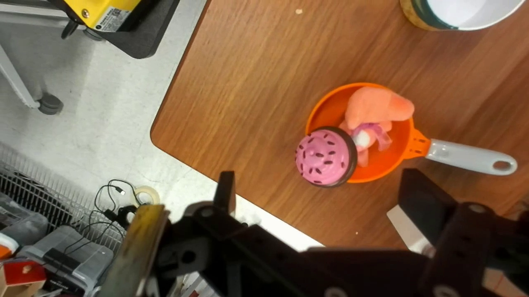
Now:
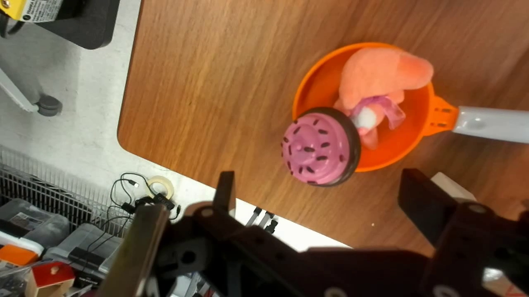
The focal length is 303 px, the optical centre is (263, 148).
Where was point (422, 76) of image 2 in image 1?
[406, 112]
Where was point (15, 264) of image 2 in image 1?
out of view
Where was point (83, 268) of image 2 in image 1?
[57, 270]
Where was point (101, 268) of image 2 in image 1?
[74, 272]
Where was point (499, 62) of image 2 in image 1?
[463, 110]
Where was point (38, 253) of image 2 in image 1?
[12, 250]
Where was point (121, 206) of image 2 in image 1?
[103, 212]
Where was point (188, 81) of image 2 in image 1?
[222, 94]
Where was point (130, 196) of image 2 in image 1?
[115, 203]
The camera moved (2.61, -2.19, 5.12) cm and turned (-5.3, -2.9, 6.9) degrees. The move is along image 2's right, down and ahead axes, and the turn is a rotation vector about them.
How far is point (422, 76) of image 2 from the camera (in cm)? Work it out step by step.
Same point in image 1: (406, 112)
Lens distortion: small
Corrected for the turn = (406, 112) rotated by (5.3, 2.9, -6.9) degrees = (421, 63)
Disparity in y = 63 - 76 = -13 px
Pixels from centre = 63 - 148 = -85 px
Depth = (focal length · move down - pixels from centre · move ahead) / disparity = (303 · (-2.19) - (-85) · 5.12) / (-13) = (-663.57 - (-435.2)) / (-13) = -228.37 / (-13) = 17.6 cm
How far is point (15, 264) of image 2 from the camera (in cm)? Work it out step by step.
Same point in image 1: out of view, so can't triangulate
Estimated depth ≈ 103.3 cm
